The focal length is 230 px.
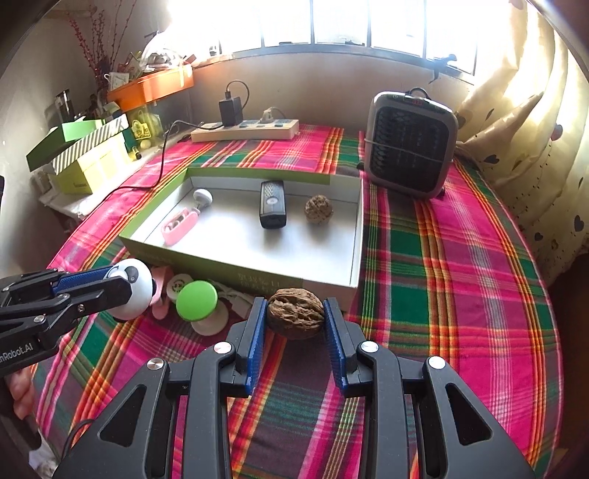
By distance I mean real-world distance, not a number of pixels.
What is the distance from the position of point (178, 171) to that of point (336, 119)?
0.399 meters

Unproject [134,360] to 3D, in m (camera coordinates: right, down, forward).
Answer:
(-0.134, 0.095, 0.139)

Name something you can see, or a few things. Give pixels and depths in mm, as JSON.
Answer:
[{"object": "brown walnut", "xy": [295, 313], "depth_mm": 103}, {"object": "small heater", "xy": [411, 144], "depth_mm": 226}, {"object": "power strip", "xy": [245, 130], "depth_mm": 430}, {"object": "pink-and-white gadget", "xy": [180, 225], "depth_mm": 227}, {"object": "orange tray", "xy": [151, 87], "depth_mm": 380}, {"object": "green-topped white gadget", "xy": [197, 300], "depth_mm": 148}]

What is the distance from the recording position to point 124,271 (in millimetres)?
121

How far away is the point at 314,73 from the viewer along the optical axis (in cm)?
44.1

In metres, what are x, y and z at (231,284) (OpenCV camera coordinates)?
(-0.051, 0.030, 0.181)

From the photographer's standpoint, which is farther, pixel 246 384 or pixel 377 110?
pixel 377 110

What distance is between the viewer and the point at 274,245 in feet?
0.723

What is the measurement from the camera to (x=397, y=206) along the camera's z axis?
26.2 cm

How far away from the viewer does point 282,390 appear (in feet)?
0.430

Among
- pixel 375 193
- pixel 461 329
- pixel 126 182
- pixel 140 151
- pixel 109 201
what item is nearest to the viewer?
pixel 461 329

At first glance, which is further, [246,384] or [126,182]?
[126,182]

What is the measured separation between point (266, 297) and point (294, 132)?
1.248 feet

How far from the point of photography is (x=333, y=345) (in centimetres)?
8.6

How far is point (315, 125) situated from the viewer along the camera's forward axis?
0.534m

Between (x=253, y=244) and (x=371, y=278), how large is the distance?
117 mm

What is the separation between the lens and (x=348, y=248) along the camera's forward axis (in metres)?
0.214

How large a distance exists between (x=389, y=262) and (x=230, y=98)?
0.463 meters
